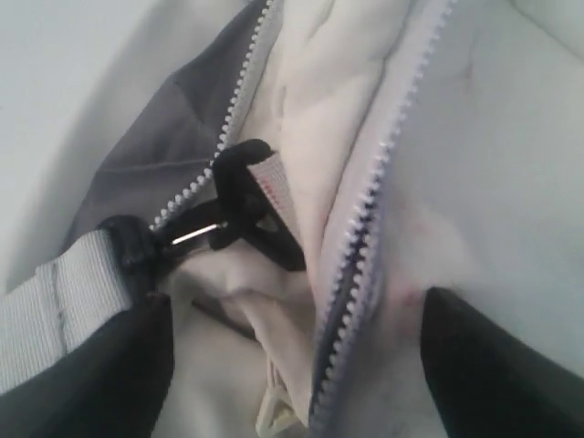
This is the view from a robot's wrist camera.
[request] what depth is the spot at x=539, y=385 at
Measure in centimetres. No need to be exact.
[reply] From the viewpoint of this photo, the spot at x=539, y=385 is 7 centimetres away.
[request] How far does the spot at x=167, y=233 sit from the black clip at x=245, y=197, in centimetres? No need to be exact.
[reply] The actual distance between the black clip at x=245, y=197 and the spot at x=167, y=233 is close to 3 centimetres.
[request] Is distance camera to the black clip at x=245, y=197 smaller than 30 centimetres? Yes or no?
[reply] Yes.
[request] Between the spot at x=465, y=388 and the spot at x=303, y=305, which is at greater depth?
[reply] Of the spot at x=465, y=388 and the spot at x=303, y=305, the camera is farther from the spot at x=303, y=305.
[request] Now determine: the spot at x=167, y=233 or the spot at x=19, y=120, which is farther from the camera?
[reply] For the spot at x=167, y=233 versus the spot at x=19, y=120, the deeper object is the spot at x=19, y=120.
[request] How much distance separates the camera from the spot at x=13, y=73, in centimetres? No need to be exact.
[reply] The depth of the spot at x=13, y=73 is 22 centimetres.
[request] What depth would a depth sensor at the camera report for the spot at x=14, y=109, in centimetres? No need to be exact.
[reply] Seen from the camera, the spot at x=14, y=109 lies at a depth of 21 centimetres.
